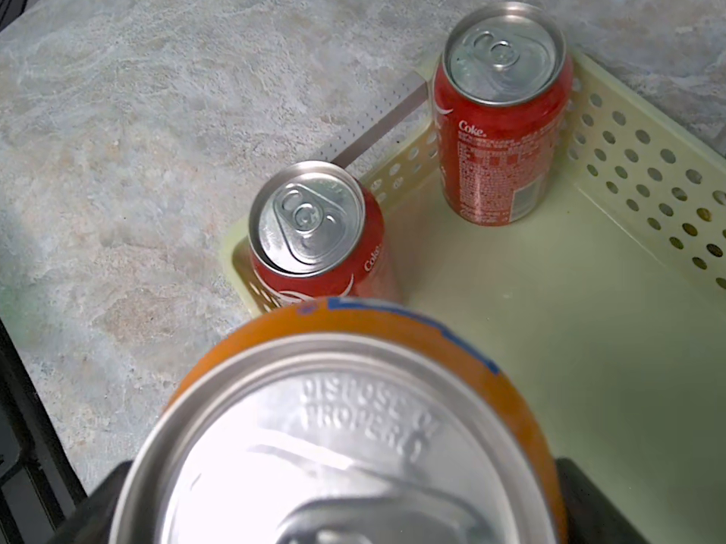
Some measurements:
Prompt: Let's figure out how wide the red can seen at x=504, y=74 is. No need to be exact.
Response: To fit around the red can seen at x=504, y=74, the fingers should spread 6 cm.

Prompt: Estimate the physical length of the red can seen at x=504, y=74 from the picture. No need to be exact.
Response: Measured along its longest side, the red can seen at x=504, y=74 is about 12 cm.

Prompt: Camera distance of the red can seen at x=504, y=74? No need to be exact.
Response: From where the picture was taken, the red can seen at x=504, y=74 is about 24 cm away.

